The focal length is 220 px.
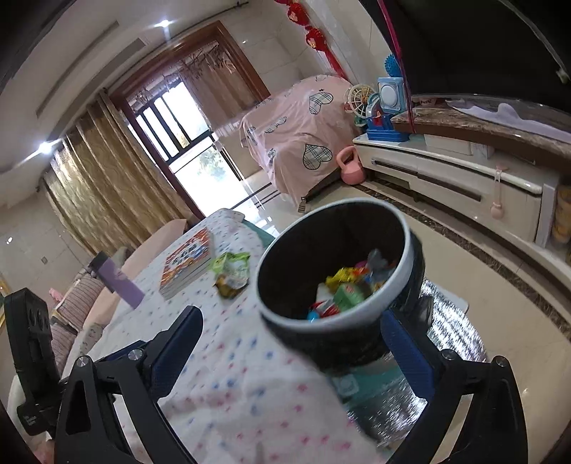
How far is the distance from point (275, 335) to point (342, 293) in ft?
0.332

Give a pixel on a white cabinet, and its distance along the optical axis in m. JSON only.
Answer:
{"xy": [464, 178], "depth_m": 0.575}

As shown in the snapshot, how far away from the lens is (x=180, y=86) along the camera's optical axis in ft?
8.413

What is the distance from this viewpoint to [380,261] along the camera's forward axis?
255mm

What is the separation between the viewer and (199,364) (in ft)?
0.824

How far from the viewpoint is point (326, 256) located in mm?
361

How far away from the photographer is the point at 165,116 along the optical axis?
2859 mm

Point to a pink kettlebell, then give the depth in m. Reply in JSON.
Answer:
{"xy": [352, 167], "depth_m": 1.395}

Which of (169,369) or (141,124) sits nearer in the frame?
(169,369)

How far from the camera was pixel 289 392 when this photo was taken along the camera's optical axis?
0.170 metres

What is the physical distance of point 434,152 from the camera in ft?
2.214

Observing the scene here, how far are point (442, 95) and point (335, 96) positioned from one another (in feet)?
2.572

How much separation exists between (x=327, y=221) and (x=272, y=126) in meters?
1.542

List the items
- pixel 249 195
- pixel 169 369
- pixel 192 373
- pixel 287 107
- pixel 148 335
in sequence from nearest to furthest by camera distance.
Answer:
pixel 169 369 < pixel 192 373 < pixel 148 335 < pixel 287 107 < pixel 249 195

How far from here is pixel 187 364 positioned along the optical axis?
0.260 metres

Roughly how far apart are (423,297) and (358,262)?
15.0 cm

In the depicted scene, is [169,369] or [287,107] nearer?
[169,369]

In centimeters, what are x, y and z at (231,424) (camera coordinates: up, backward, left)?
(-18.2, -16.2, 6.0)

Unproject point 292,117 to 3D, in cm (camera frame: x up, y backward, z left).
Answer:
(95.7, -145.3, -2.1)
